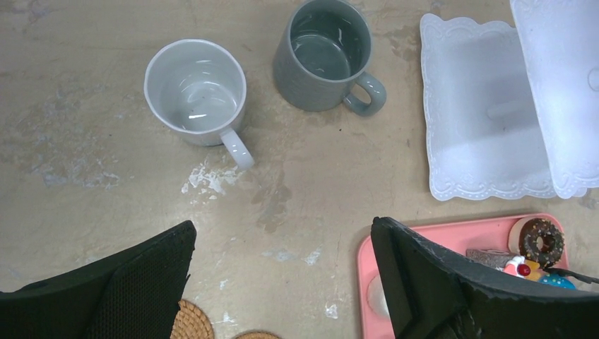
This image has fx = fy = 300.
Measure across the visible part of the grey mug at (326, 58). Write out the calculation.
True size ≈ 10.2 cm
Opposite edges: (274, 58), (369, 58)
Size in the image = 369 - 274 = 95 px
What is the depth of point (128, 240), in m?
0.33
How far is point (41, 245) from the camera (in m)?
0.31
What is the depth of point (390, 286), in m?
0.13
